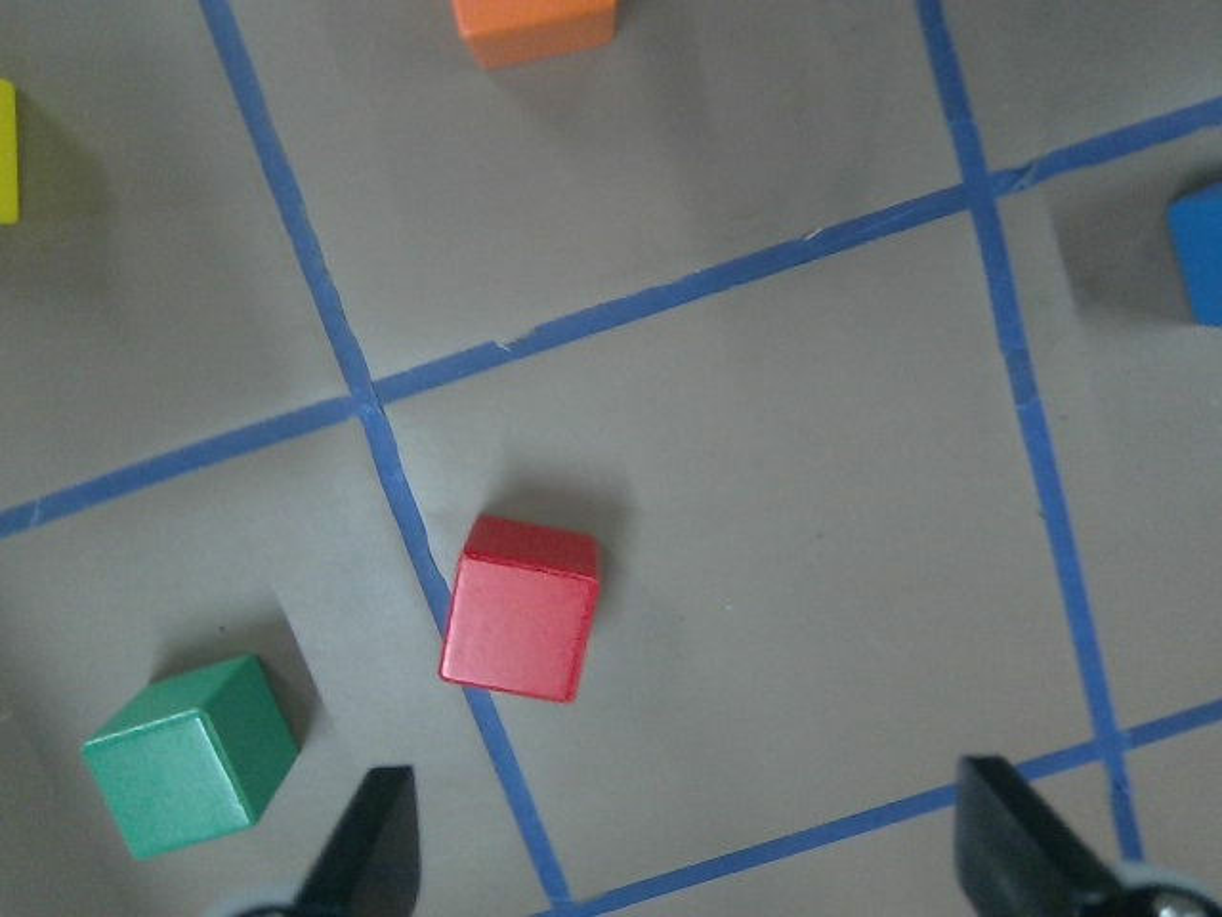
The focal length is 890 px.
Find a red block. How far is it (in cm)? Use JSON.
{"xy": [527, 577], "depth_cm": 30.4}
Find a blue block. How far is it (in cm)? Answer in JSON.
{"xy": [1194, 218], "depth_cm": 32.1}
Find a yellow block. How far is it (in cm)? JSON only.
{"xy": [10, 209], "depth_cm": 31.6}
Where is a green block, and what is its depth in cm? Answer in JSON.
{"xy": [188, 763], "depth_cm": 31.3}
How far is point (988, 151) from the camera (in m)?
0.33
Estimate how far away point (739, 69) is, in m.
0.32
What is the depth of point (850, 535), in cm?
35.6
